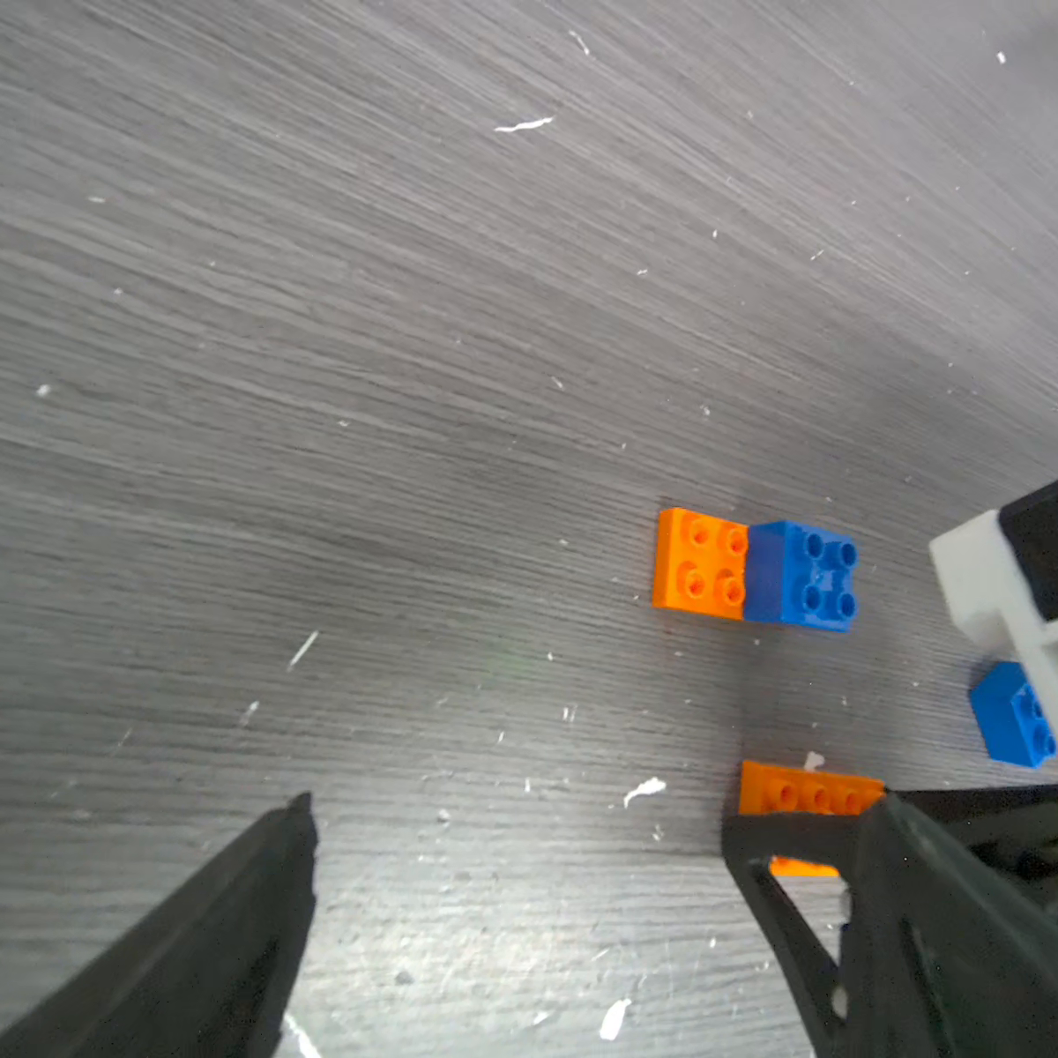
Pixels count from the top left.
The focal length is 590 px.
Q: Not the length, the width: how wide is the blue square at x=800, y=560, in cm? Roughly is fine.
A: 3 centimeters or so.
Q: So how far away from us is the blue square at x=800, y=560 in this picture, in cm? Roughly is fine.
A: It's 20 centimeters away.
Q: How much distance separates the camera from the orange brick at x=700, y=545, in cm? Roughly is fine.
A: 20 centimeters.
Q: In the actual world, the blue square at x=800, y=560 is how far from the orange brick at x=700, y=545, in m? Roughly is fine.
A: Estimated: 0.03 meters.
